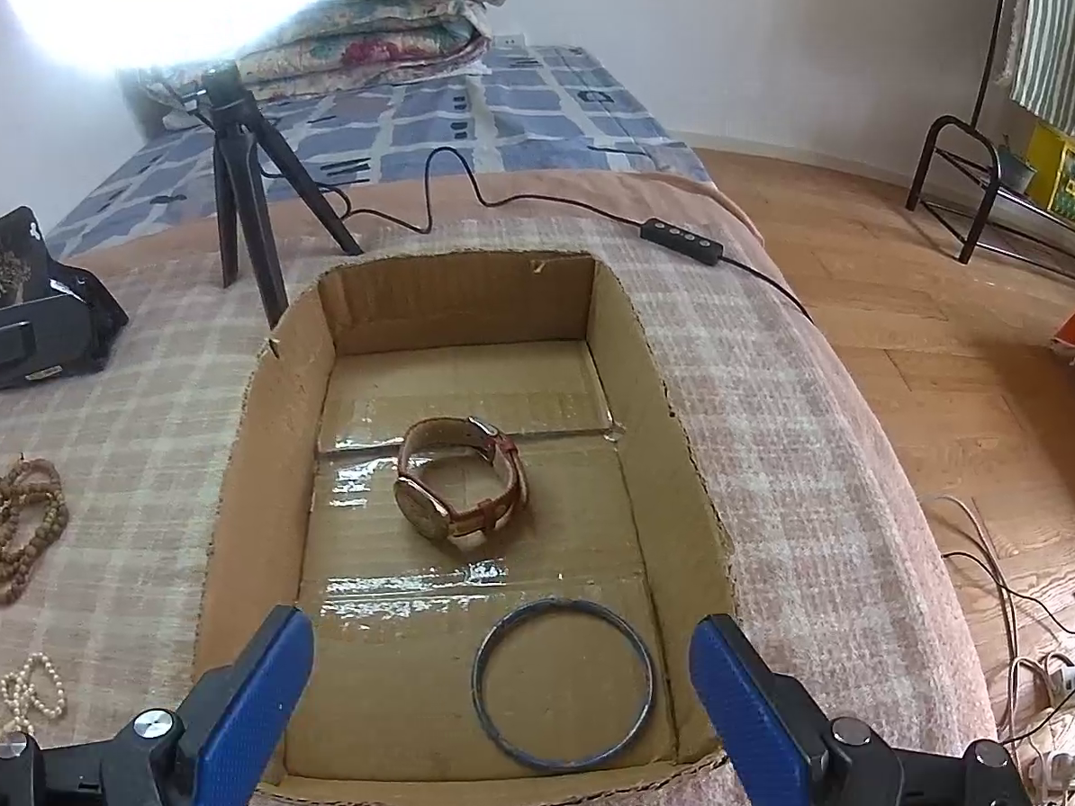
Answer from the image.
1. To shift a digital zoom from framing the brown-strapped watch to framing the brown wooden bead mala, which horizontal direction must the view pan in the image, left or right?
Left
2. Is it wrong to say that the brown wooden bead mala sits left of the brown-strapped watch from the camera's point of view?
No
